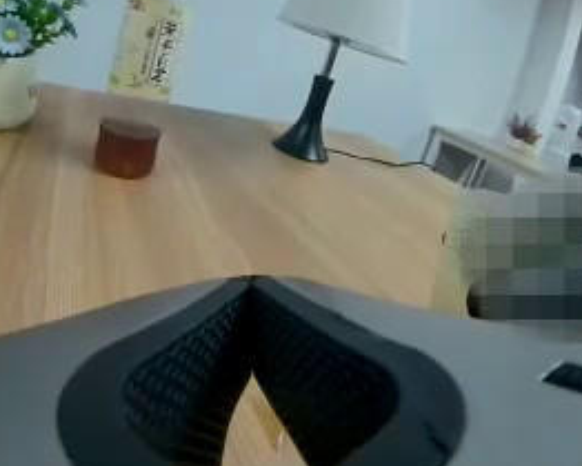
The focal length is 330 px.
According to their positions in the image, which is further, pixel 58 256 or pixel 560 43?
pixel 560 43

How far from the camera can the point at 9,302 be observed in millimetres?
129

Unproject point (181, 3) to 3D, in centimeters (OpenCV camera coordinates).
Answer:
(-7.9, -15.9, 18.9)

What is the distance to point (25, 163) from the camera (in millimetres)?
210

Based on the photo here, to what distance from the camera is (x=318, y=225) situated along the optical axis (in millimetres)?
310

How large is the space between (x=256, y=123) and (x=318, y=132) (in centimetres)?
15.1

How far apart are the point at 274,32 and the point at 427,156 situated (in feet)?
4.06

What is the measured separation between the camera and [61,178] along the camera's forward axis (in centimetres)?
21.7

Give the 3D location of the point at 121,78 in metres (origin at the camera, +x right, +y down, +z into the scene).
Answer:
(-0.124, -0.104, 0.204)

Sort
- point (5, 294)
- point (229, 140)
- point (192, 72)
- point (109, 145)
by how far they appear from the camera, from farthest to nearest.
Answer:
point (192, 72) > point (229, 140) > point (109, 145) > point (5, 294)

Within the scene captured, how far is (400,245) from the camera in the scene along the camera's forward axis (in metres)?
0.33

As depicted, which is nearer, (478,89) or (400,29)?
(400,29)

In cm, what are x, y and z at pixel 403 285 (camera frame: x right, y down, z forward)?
(8.5, 4.2, 26.6)

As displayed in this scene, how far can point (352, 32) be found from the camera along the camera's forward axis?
33.7 centimetres

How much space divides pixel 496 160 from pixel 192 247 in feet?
5.53

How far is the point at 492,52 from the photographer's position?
1.65 meters

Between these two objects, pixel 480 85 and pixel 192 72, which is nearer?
pixel 192 72

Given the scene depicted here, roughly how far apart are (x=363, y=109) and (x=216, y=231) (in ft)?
4.19

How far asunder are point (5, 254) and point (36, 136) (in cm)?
16.3

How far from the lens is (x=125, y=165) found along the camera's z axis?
24.5 centimetres

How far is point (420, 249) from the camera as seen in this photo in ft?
1.08

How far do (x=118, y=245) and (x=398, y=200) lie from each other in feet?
1.14

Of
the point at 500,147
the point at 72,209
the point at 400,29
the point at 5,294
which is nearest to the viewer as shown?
the point at 5,294
